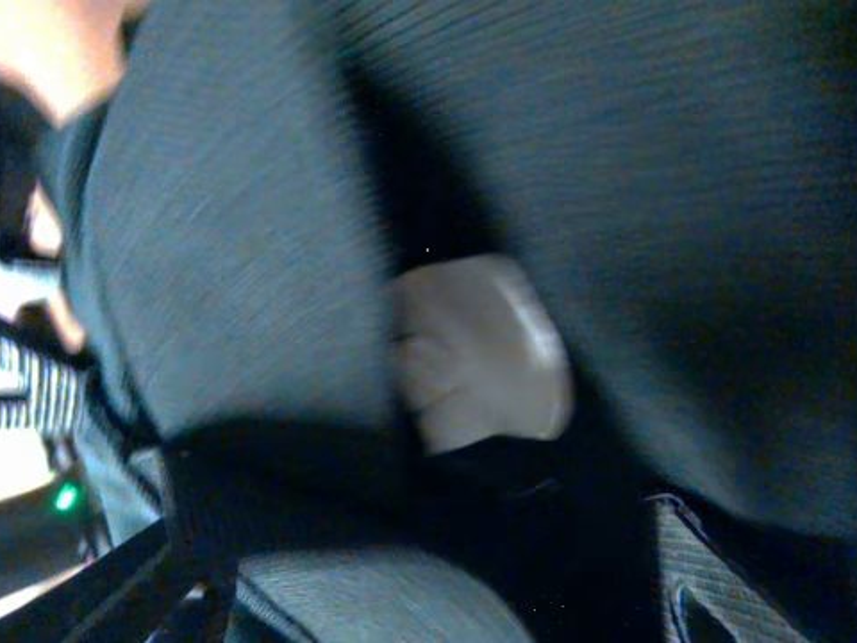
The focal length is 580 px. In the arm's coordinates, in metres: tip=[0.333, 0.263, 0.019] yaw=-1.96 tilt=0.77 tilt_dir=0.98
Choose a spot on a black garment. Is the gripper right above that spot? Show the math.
Black garment: at (718, 159)
Where the gripper would land: (443, 531)
Error right in the picture: about 0.030 m
Error up in the picture: about 0.059 m
Picture right, in the arm's axes = (cos(yaw), sin(yaw)) = (cos(-1.96), sin(-1.96)) = (-0.379, -0.925)
Picture up, in the arm's axes = (-sin(yaw), cos(yaw)) = (0.925, -0.379)
Move = error right * picture right + error up * picture up = 0.030 * (-0.379, -0.925) + 0.059 * (0.925, -0.379) = (0.043, -0.050) m
Target = tip + move = (0.333, 0.263) + (0.043, -0.050) = (0.376, 0.213) m
Distance to move = sqrt(0.043^2 + (-0.050)^2) = 0.066 m
Lined up (within 0.02 m)? 0.066 >= 0.02, so no
